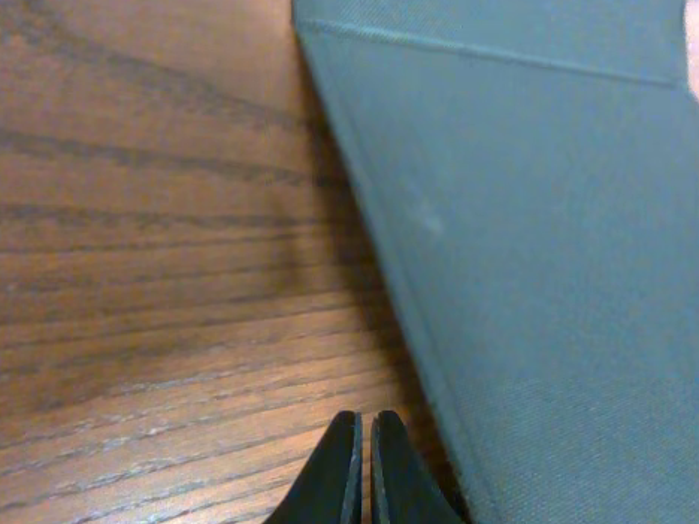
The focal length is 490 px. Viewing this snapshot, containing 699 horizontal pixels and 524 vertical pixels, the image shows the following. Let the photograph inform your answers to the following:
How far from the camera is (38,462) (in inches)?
3.89

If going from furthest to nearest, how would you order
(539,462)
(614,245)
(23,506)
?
(614,245)
(539,462)
(23,506)

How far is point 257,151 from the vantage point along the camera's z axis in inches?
4.77

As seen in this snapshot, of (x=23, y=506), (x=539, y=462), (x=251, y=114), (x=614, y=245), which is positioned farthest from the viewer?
(x=614, y=245)

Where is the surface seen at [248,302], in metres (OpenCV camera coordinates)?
(-0.025, 0.010, 0.120)

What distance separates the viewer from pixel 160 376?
0.362 ft

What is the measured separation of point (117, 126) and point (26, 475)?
74 mm

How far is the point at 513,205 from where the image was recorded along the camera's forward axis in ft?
0.518

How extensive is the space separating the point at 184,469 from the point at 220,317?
0.118ft

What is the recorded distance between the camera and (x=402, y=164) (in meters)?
0.140

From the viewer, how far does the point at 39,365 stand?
0.325 ft

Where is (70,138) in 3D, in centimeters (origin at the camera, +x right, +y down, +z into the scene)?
(-5.7, -2.6, 10.1)

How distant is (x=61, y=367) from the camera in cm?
10.1

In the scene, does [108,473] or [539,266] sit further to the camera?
[539,266]

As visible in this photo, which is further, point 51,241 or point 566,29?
point 566,29

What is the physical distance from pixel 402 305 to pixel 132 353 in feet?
0.225

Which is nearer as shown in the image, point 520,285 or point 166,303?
point 166,303

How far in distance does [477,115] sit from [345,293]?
7.3 centimetres

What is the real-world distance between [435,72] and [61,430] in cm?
13.5

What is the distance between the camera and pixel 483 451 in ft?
0.450

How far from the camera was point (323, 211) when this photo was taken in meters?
0.131

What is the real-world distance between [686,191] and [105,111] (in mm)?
224

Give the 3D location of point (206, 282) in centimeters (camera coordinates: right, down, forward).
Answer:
(-3.3, 0.5, 11.5)
